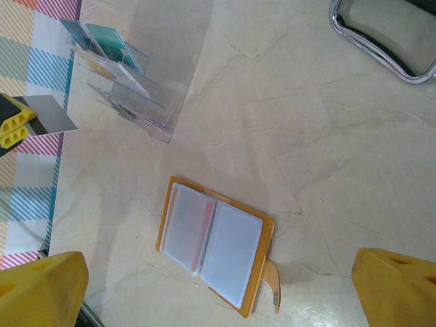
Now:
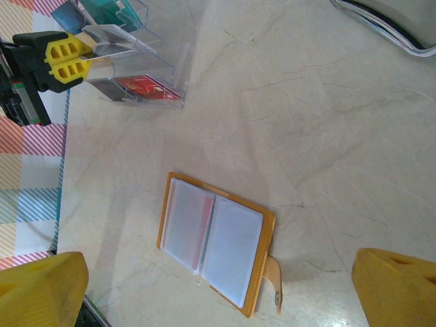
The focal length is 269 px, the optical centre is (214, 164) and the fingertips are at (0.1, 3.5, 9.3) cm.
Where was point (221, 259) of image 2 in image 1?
[220, 261]
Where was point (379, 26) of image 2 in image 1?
[375, 53]
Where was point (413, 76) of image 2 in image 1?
[405, 99]
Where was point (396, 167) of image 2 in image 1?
[387, 180]
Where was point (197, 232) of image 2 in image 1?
[197, 235]
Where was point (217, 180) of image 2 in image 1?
[219, 186]
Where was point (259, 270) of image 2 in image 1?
[257, 273]
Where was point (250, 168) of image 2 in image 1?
[251, 176]
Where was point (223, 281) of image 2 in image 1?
[222, 282]
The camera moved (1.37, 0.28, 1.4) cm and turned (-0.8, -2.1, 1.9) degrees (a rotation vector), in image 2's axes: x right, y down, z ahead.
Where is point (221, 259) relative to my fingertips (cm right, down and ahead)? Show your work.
Match in image 1: (220, 261)
Lens distortion: small
Without the rotation = (220, 261) rotated by (0.8, 2.1, -1.9) degrees = (233, 257)
Disparity in x = 233 − 221 = 12 px
Pixels from centre = 233 − 214 = 19 px
Depth = (focal length × move right − pixels from centre × move ahead) ÷ disparity = (269 × 1.37 − 19 × 1.4) ÷ 12 = (368.53 − 26.6) ÷ 12 = 341.93 ÷ 12 = 28.5 cm
Right of the camera = (x − centre x) × depth ÷ focal length = (221 − 214) × 28.5 ÷ 269 = 0.7 cm
Down from the camera = (y − centre y) × depth ÷ focal length = (259 − 164) × 28.5 ÷ 269 = 10.1 cm
Offset = (right, down, depth) − fingertips = (0.7, 10.1, 28.5) − (0.1, 3.5, 9.3) = (0.6, 6.6, 19.2) cm
Would the fingertips close on that exact spot? no
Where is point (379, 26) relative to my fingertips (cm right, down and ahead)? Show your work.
Match in image 1: (375, 53)
Lens distortion: small
Without the rotation = (375, 53) rotated by (0.8, 2.1, -1.9) degrees = (386, 40)
Disparity in y = 40 − 26 = 14 px
Pixels from centre = 40 − 164 = -124 px
Depth = (focal length × move down − pixels from centre × move ahead) ÷ disparity = (269 × 0.28 − (-124) × 1.4) ÷ 14 = (75.32 − (-173.6)) ÷ 14 = 248.92 ÷ 14 = 17.8 cm
Right of the camera ≈ 11.1 cm
Down from the camera ≈ -9.2 cm
Offset = (right, down, depth) − fingertips = (11.1, -9.2, 17.8) − (0.1, 3.5, 9.3) = (11.0, -12.7, 8.5) cm
Would the fingertips close on that exact spot? no
